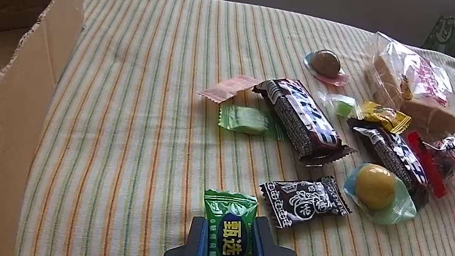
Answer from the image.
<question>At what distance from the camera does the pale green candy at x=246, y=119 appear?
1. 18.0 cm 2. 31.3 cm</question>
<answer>1. 18.0 cm</answer>
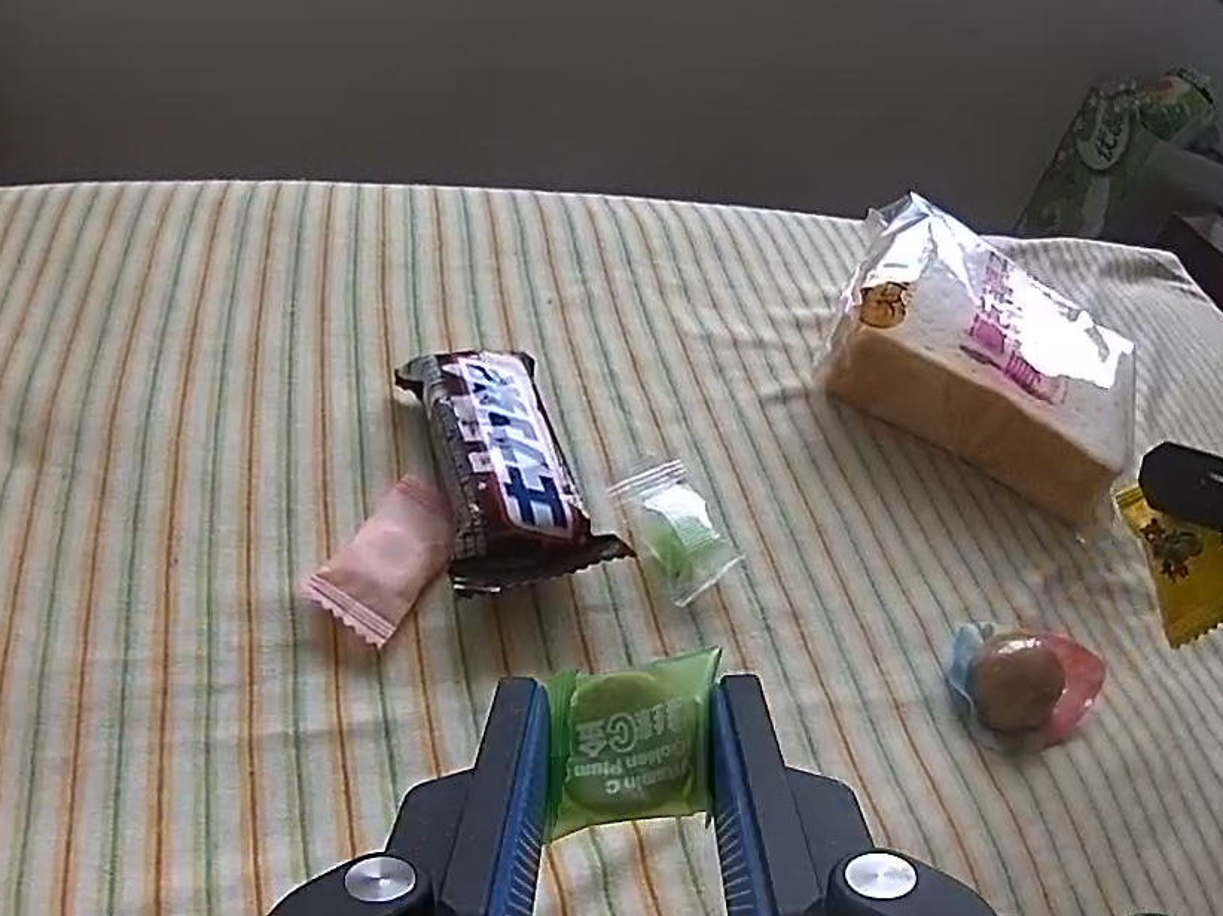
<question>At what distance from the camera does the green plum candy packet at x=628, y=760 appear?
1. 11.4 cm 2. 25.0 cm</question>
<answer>1. 11.4 cm</answer>
